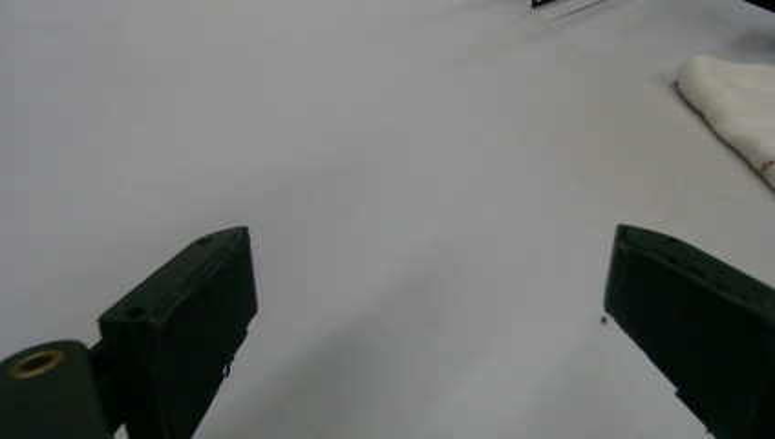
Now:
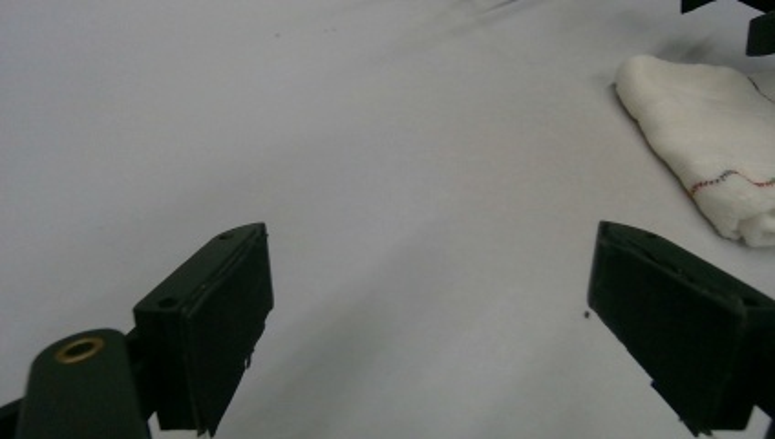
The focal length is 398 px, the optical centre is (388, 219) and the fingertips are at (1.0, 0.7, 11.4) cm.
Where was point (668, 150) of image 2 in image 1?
[734, 136]
